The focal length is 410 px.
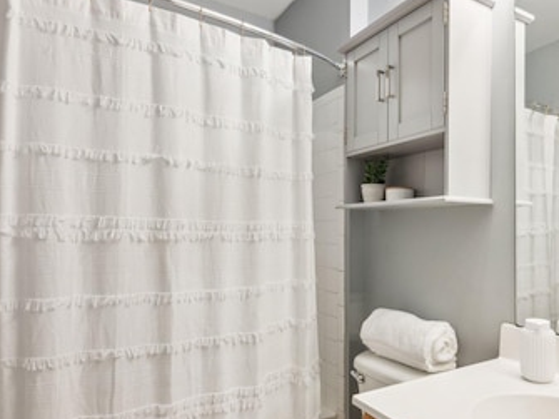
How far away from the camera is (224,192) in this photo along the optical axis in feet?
5.02

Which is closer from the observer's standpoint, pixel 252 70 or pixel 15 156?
pixel 15 156

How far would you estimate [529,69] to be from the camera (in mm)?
1138

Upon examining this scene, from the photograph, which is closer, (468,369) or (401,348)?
(468,369)

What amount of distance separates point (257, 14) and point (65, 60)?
58.3 inches

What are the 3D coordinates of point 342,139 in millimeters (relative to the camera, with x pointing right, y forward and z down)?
(294, 1803, -302)

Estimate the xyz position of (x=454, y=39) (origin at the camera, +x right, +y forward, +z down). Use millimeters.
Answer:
(538, 1201, -514)

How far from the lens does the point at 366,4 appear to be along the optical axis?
1913mm

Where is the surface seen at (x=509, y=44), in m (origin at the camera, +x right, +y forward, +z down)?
(0.73, 1.21, -0.52)

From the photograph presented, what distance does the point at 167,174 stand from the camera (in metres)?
1.46

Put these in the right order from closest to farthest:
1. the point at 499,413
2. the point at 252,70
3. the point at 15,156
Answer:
the point at 499,413, the point at 15,156, the point at 252,70

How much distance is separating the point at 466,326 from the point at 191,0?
7.31ft

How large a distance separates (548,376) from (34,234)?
1.47 m

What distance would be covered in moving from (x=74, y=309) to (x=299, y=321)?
0.76 m

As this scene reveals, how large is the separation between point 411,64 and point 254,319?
1.05 metres

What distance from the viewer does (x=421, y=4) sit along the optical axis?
1.30 metres

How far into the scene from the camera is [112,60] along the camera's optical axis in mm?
1438

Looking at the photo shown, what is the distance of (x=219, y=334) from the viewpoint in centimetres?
148

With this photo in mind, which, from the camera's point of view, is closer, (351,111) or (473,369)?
(473,369)

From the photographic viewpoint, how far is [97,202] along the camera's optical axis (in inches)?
55.2

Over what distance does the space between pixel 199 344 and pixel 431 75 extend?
1.17m

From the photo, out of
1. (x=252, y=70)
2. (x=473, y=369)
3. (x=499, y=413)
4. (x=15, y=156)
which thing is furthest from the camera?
(x=252, y=70)

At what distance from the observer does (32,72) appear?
4.53 feet
